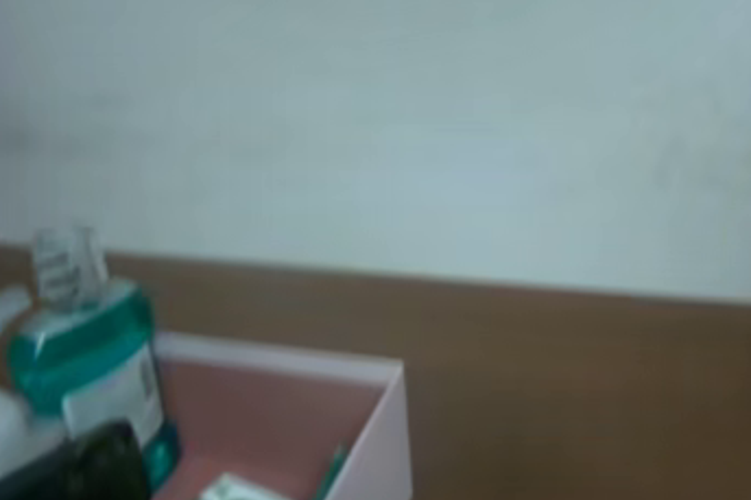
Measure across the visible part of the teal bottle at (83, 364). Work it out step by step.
Actual size ≈ 7.0 cm
Endpoints: (14, 379), (150, 350)
Size in the image = √((150 - 14)² + (379 - 350)²) = 139 px
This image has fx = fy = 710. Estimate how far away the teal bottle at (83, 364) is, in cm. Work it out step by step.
Distance from the camera = focal length × actual size / size in the image = 710 × 7.0 / 139 = 35.8 cm
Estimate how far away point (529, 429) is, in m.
0.481
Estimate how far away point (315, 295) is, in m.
0.663
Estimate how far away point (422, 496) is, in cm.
42.5
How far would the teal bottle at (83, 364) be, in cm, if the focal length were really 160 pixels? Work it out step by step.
Distance from the camera = focal length × actual size / size in the image = 160 × 7.0 / 139 = 8.1 cm
